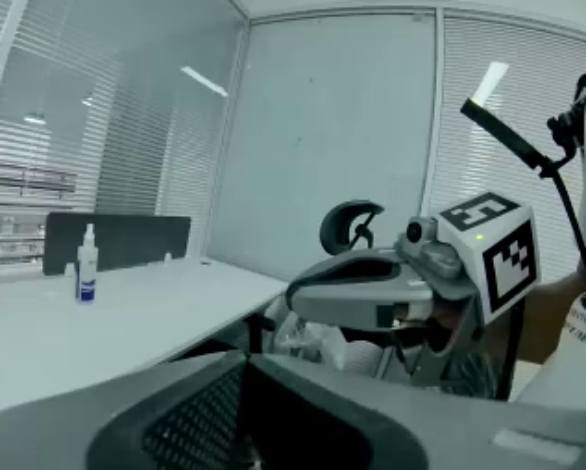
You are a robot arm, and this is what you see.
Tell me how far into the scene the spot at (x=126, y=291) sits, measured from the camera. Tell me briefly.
922 mm or so.
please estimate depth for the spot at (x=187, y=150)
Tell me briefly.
Looks like 1369 mm.
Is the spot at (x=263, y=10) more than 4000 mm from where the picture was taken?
no
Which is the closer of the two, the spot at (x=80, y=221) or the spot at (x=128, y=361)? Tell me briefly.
Going with the spot at (x=128, y=361).
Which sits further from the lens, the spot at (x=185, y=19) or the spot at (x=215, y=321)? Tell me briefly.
Probably the spot at (x=185, y=19).
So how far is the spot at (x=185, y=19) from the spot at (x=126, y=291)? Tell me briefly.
Around 1331 mm.
